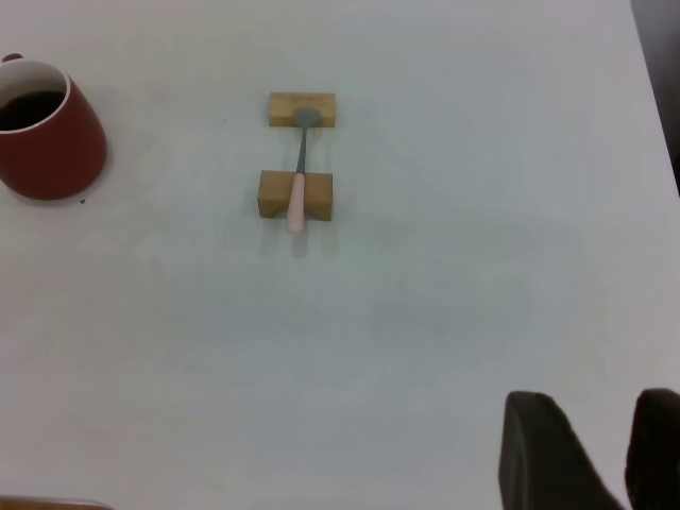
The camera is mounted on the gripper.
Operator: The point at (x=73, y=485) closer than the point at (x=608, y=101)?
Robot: Yep
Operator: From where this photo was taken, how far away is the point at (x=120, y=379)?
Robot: 48.2 centimeters
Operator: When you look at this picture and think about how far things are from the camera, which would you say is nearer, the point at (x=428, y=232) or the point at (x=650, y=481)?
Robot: The point at (x=650, y=481)
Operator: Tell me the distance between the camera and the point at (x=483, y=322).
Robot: 51.4 centimeters
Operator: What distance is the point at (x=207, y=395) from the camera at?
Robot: 47.8 centimeters
